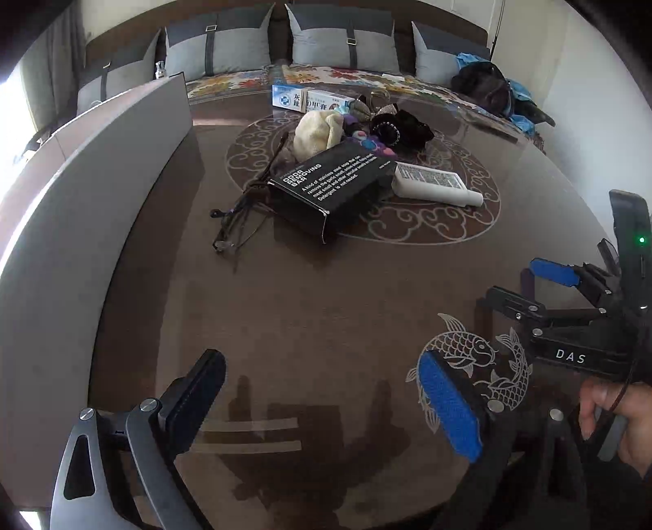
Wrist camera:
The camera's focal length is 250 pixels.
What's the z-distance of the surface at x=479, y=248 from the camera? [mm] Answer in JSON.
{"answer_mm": 200}
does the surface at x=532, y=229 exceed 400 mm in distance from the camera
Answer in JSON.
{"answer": false}
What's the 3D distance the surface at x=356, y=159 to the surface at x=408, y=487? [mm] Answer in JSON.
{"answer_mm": 245}
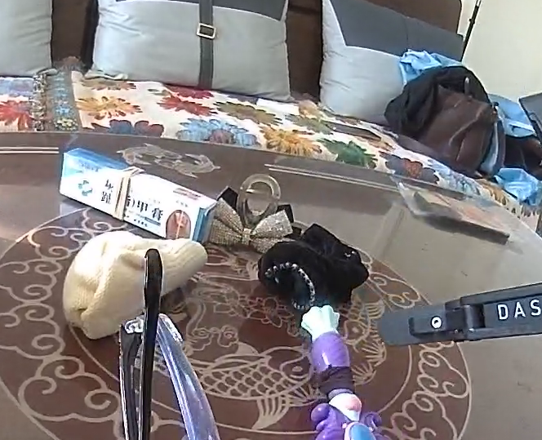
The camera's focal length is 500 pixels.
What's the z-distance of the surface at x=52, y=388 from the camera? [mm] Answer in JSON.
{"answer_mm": 233}
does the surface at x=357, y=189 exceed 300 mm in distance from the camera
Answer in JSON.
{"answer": true}
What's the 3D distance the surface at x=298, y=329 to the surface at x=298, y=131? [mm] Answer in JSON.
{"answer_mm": 865}
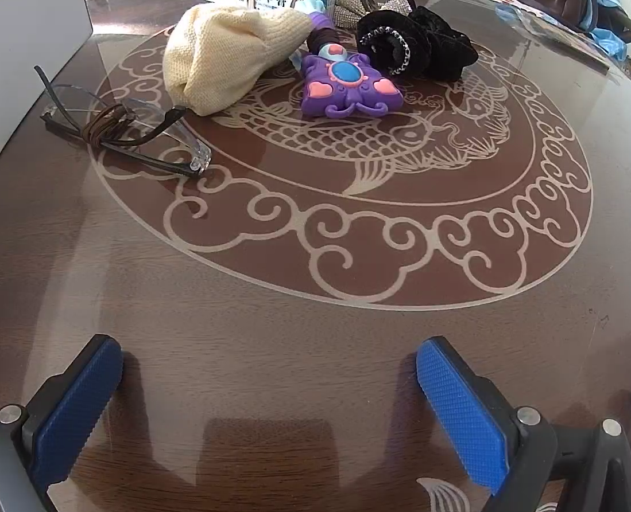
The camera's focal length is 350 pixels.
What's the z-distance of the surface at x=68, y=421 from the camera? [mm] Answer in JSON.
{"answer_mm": 65}
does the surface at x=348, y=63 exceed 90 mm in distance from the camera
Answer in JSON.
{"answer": true}
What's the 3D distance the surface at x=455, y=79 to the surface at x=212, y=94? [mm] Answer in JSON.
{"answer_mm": 178}
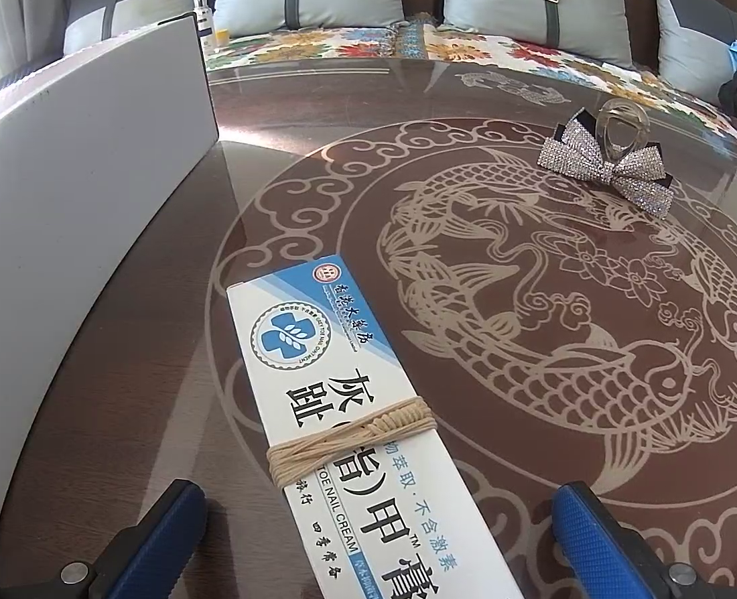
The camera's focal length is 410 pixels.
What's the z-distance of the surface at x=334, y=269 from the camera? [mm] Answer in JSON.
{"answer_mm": 134}
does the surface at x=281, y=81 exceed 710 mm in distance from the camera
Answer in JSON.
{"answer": false}
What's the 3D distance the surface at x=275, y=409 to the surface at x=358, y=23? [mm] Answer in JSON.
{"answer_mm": 1137}
